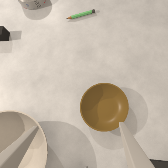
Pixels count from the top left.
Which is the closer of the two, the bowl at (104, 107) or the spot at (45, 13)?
bowl at (104, 107)
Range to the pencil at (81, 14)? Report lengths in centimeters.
43.9
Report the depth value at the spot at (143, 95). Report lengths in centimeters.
35.1
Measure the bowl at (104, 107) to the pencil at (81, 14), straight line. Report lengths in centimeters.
27.3
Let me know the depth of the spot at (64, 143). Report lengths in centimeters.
35.1
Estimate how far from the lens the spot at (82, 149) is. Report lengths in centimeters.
34.1
